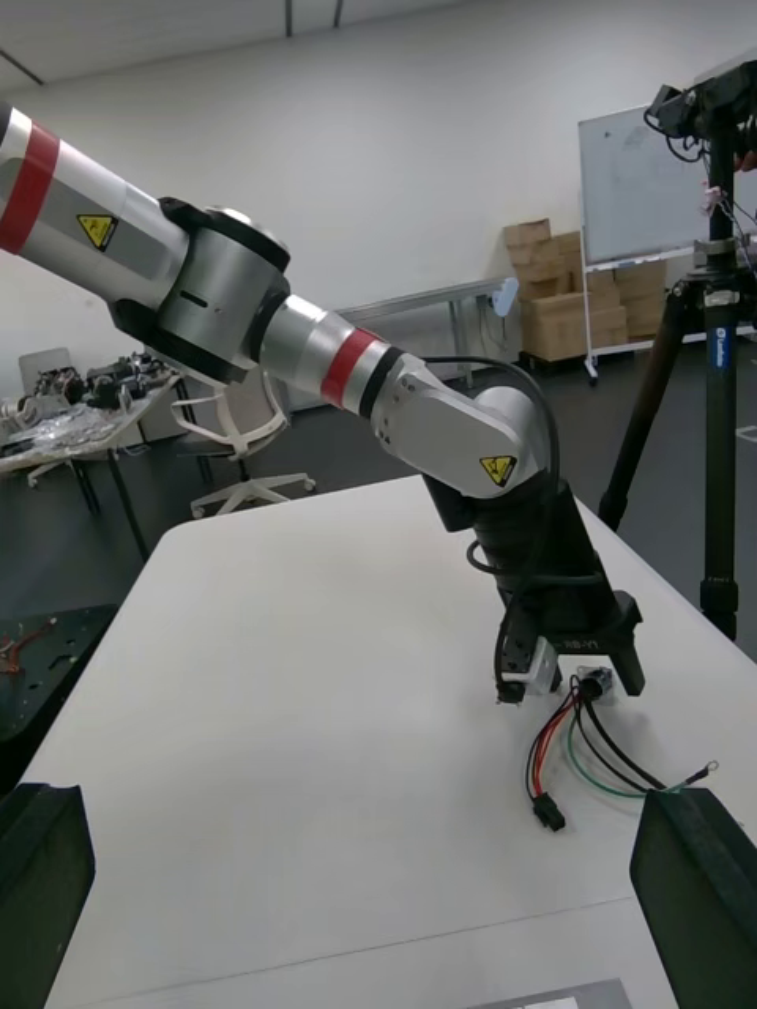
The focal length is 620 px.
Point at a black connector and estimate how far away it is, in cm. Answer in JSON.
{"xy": [544, 807], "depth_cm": 45.5}
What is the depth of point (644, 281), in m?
4.434
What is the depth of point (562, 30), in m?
4.411
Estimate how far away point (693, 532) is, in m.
2.392
